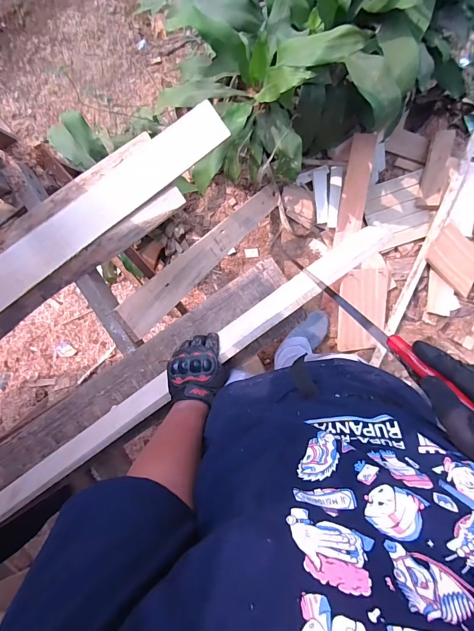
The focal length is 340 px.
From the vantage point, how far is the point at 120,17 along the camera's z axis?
1.777 meters

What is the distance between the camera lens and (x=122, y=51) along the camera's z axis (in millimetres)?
1787

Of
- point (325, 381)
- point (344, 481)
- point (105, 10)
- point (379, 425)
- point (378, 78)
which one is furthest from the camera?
point (105, 10)

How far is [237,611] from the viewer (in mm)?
171

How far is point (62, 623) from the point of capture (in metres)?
0.211

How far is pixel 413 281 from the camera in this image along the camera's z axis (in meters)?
1.363

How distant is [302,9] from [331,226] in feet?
2.173

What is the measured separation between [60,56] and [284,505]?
234.2 cm

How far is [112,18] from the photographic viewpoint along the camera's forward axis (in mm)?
1776

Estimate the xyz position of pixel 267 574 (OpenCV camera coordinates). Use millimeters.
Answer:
(16, 140, 185)

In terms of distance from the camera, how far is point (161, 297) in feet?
2.689

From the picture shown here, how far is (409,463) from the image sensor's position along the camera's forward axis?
28.9 cm

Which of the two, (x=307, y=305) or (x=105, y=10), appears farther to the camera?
(x=105, y=10)

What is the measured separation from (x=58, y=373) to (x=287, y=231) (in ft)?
3.632

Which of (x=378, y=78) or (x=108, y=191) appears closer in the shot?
(x=108, y=191)

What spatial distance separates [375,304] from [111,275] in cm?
109.1

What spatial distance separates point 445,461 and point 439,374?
137mm

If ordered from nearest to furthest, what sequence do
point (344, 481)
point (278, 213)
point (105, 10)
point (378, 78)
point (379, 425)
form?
point (344, 481) < point (379, 425) < point (378, 78) < point (278, 213) < point (105, 10)

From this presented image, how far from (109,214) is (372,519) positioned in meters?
0.666

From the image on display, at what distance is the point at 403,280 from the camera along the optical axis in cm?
137.7

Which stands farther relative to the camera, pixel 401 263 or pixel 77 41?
pixel 77 41

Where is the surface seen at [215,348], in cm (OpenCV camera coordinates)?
(-3.9, 6.1, 63.0)

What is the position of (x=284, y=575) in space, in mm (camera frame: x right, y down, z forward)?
(26, 139, 183)
